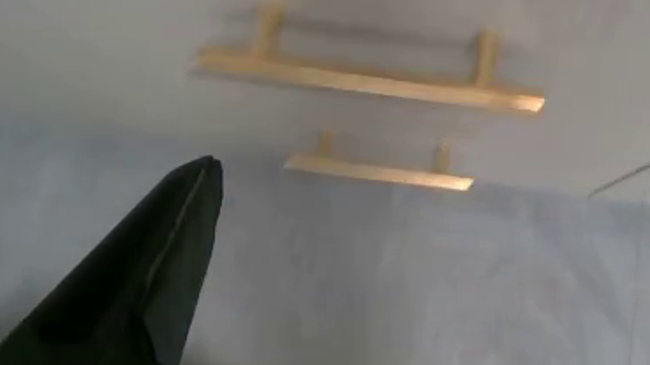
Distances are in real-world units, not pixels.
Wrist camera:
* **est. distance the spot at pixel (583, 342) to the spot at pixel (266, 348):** 34 cm
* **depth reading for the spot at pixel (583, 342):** 59 cm
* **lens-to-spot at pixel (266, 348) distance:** 63 cm
